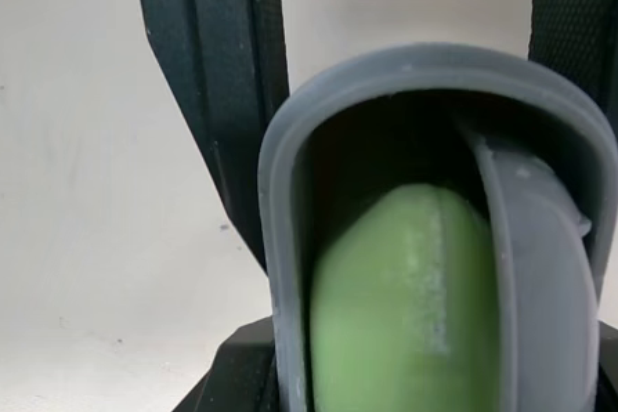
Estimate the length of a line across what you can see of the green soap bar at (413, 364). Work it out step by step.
Physical span ≈ 2.1 cm
Edges: (311, 368), (496, 361)
Span in pixels = √((496 − 311)² + (368 − 361)²) = 185 px
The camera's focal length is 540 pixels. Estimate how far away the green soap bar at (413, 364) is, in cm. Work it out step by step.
Depth = focal length × physical span / span in pixels = 540 × 2.1 / 185 = 6.1 cm
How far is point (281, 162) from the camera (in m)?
0.060
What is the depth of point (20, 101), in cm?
13.1
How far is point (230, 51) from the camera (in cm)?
6.2
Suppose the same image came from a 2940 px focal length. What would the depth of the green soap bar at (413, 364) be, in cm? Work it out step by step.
Depth = focal length × physical span / span in pixels = 2940 × 2.1 / 185 = 33.4 cm
